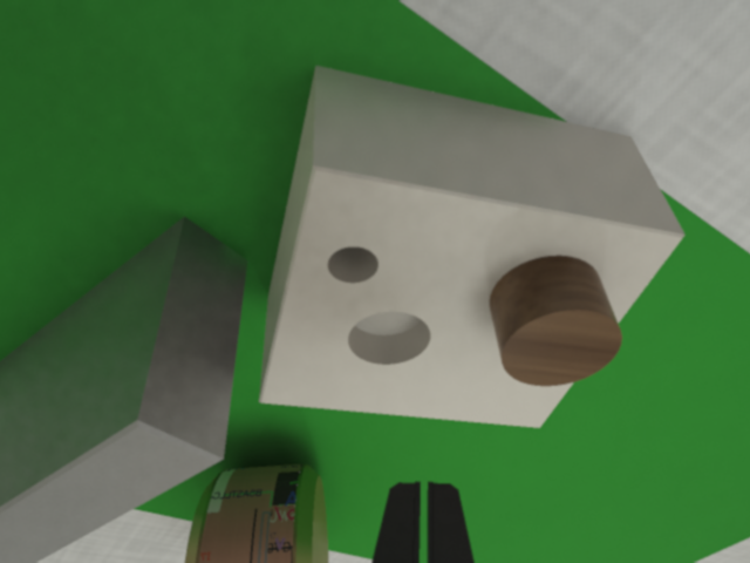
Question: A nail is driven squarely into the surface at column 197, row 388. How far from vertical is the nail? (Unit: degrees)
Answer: 90 deg

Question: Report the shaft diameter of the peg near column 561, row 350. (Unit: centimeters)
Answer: 2.3 centimetres

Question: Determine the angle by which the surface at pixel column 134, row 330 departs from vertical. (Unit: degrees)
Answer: 0 deg

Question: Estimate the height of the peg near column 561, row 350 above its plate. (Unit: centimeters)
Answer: 1.4 centimetres

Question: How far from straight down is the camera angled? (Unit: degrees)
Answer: 46 deg

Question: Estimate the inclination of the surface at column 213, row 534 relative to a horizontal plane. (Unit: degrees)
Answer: 83 deg

